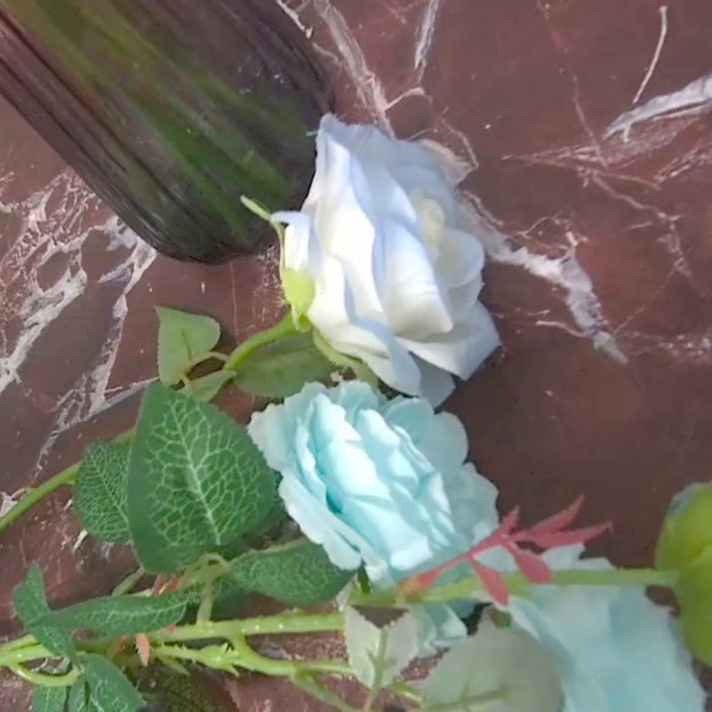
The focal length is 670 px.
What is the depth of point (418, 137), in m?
0.264
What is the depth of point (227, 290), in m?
0.294
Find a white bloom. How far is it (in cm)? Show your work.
Position in the image: (381, 245)
Opposite edges: (319, 129), (449, 392)
Size in pixels = √((449 − 319)² + (392 − 129)²) = 293 px
Actual size ≈ 8.4 cm
Depth = focal length × actual size ÷ size in pixels = 670 × 8.4 ÷ 293 = 19.2 cm
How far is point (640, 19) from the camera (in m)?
0.229
